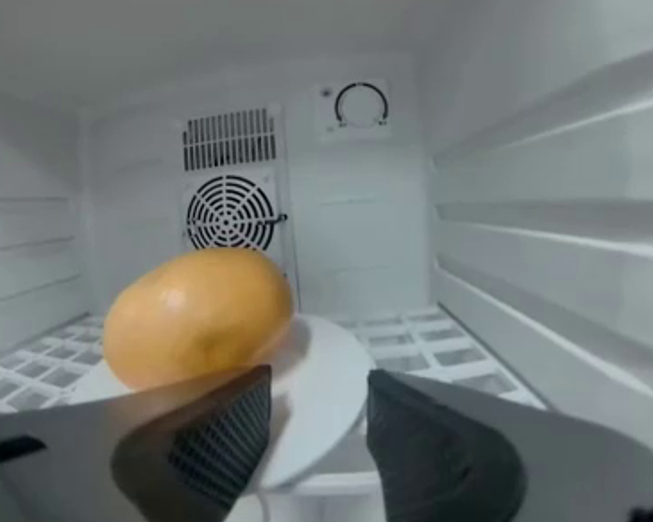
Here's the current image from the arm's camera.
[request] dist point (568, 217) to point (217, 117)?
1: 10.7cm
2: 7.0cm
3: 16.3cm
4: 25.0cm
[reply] 4
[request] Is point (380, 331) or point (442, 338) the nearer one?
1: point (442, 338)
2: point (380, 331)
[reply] 1
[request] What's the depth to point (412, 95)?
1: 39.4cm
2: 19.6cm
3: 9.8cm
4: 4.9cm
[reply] 2
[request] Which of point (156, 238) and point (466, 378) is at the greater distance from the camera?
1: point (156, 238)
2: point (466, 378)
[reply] 1
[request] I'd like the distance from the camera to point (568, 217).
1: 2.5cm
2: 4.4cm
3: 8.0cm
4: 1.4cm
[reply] 3
